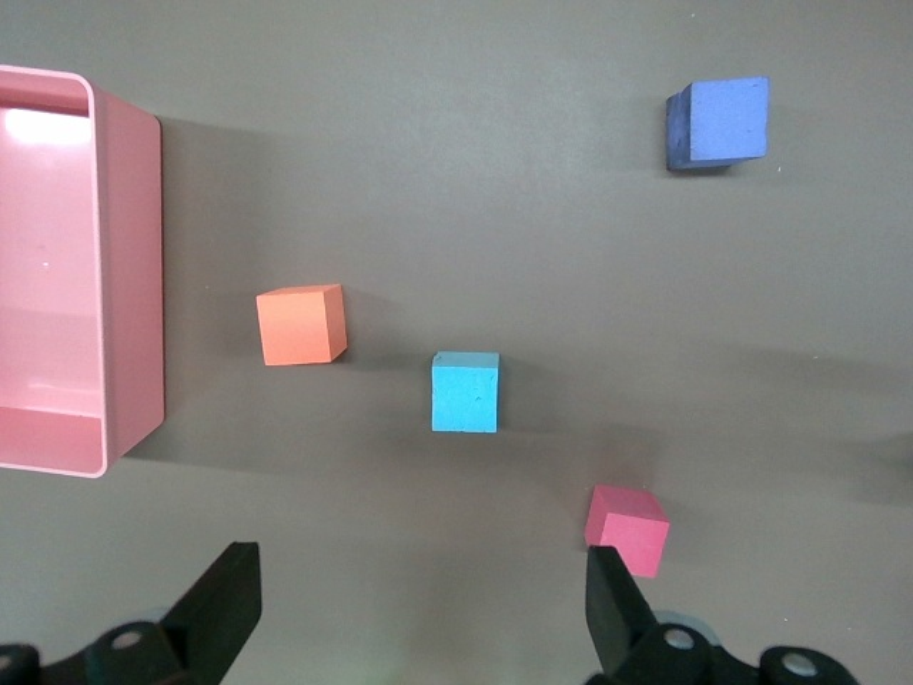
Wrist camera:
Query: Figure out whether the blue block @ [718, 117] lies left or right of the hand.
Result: Right
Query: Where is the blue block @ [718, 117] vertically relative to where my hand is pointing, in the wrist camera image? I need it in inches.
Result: 8.6 in up
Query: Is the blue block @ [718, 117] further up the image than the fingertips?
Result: Yes
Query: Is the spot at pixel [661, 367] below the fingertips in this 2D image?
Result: No
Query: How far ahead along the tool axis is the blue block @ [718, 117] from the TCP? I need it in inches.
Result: 11.2 in
